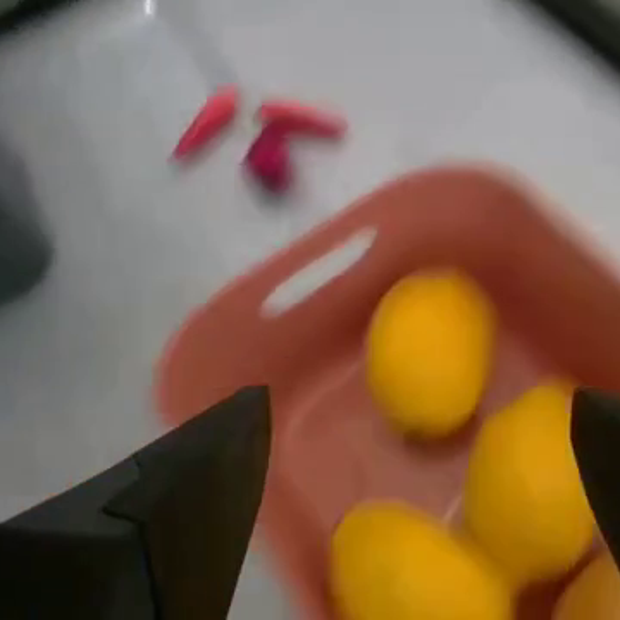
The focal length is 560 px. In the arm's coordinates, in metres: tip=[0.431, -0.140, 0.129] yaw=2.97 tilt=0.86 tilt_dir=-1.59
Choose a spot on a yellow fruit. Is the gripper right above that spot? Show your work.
Yellow fruit: at (409, 574)
Where the gripper would land: (457, 510)
Offset right in the picture ≈ -0.016 m
Offset up in the picture ≈ -0.025 m
Picture right, in the arm's axes = (cos(yaw), sin(yaw)) = (cos(2.97), sin(2.97)) = (-0.985, 0.171)
Picture up, in the arm's axes = (-sin(yaw), cos(yaw)) = (-0.171, -0.985)
Move = offset right × picture right + offset up × picture up = -0.016 × (-0.985, 0.171) + (-0.025) × (-0.171, -0.985) = (0.020, 0.022) m
New position = tip + move = (0.431, -0.140) + (0.020, 0.022) = (0.451, -0.118) m
Distance to move = √(0.020² + 0.022²) = 0.030 m
Lined up (within 0.02 m)? 0.030 ≥ 0.02, so no
